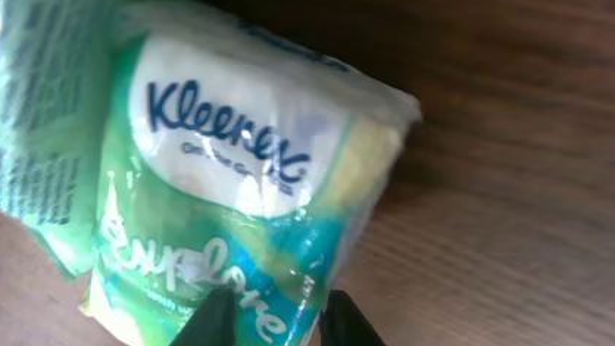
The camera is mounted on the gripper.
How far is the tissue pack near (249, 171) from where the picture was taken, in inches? 3.0 inches
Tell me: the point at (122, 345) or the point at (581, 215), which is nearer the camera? The point at (581, 215)
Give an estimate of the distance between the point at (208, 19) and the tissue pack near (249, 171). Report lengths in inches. 1.1 inches
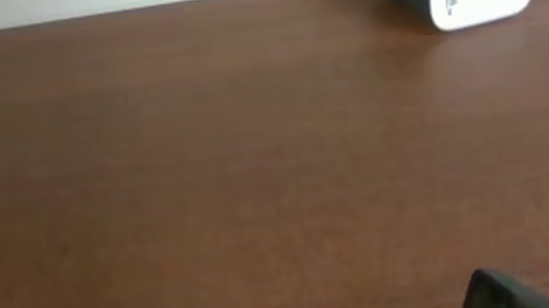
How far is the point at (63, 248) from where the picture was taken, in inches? 13.5 inches
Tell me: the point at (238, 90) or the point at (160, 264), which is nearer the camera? The point at (160, 264)
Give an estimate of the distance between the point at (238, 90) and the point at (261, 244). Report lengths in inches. 6.2 inches
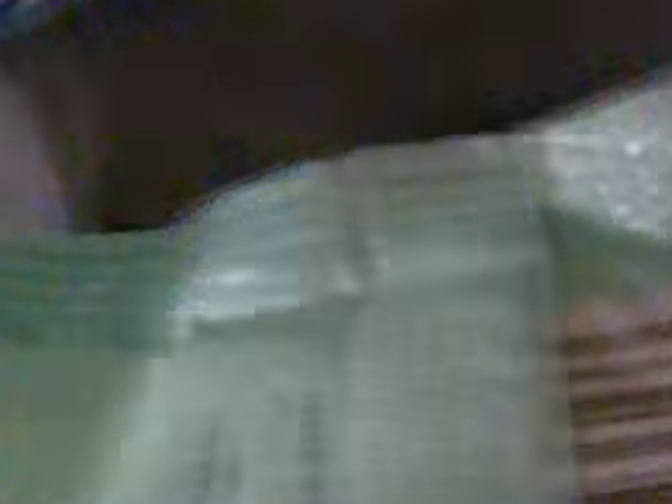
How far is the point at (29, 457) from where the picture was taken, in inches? 3.5 inches
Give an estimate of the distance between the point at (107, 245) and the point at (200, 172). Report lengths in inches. 0.4 inches
